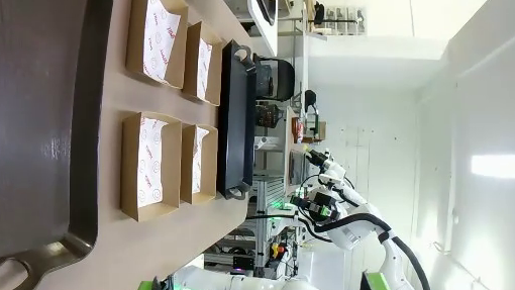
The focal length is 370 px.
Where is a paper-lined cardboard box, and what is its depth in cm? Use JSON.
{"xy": [132, 204], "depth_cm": 45.8}
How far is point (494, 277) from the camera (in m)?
2.441
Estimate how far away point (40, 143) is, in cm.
30.7
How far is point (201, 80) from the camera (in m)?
0.708
